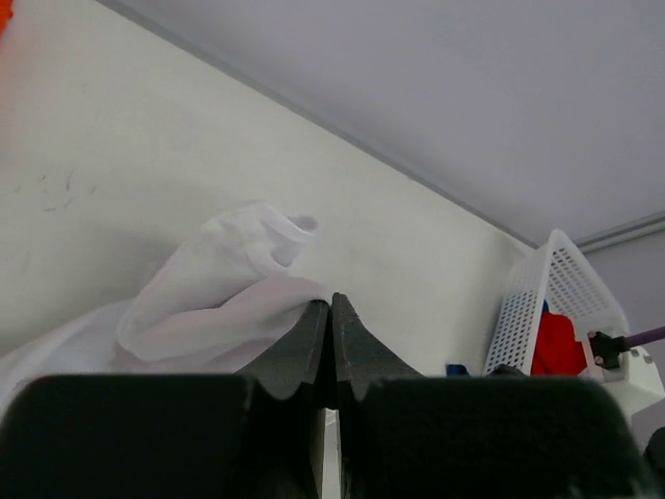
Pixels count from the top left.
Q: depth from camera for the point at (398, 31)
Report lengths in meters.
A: It's roughly 0.478 meters from the lens.
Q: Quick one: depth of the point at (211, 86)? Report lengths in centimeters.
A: 50.0 centimeters or so.
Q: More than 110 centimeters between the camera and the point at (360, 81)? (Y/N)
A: N.
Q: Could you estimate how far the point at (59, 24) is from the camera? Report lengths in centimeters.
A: 41.6 centimeters, roughly.
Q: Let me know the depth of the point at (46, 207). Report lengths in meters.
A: That's 0.356 meters.
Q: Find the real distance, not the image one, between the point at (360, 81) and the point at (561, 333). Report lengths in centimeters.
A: approx 53.3 centimeters
